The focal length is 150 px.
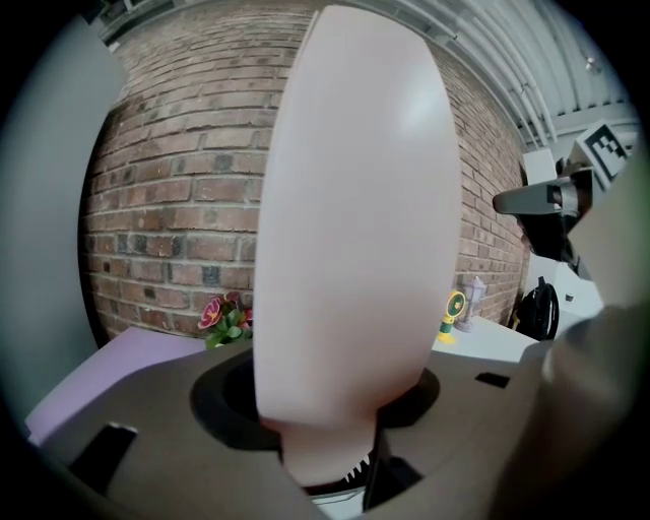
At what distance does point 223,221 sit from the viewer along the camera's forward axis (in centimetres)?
26.6

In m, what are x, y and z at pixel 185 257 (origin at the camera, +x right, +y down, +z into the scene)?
(-0.287, -0.006, 0.253)

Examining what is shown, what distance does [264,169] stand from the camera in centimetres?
27.0

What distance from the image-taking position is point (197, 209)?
249mm

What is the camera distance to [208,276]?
0.885 feet

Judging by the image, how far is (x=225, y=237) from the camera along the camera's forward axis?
0.886ft

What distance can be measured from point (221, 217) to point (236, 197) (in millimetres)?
49

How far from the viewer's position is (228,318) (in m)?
0.22

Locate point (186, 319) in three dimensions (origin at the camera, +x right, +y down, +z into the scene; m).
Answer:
(-0.311, 0.134, 0.264)

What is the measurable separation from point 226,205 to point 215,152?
4.86 inches

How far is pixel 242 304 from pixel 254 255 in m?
0.11

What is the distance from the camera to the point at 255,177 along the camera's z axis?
0.27 meters

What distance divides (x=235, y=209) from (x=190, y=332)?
0.986 feet

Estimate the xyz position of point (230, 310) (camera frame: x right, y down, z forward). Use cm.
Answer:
(-16.3, 8.7, 23.4)

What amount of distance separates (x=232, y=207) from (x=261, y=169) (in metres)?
0.10

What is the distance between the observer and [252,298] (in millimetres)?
295

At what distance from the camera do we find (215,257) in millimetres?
270
